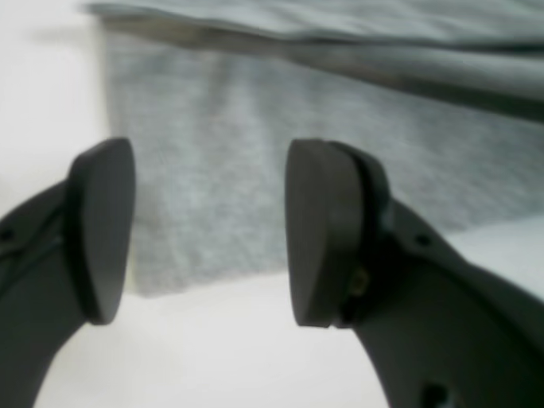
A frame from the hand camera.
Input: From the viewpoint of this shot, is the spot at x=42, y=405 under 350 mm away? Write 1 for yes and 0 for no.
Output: 1
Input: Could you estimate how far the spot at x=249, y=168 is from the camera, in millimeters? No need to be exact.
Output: 197
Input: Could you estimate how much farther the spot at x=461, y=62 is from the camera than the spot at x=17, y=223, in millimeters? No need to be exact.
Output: 124
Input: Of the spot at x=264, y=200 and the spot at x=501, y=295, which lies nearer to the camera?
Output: spot at x=501, y=295
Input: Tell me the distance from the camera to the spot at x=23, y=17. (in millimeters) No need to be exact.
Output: 234
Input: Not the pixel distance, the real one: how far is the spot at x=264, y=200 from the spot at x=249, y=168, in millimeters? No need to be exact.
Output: 17
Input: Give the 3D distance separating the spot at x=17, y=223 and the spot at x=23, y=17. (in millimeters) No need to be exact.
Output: 215
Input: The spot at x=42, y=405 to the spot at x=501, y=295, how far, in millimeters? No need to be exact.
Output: 192
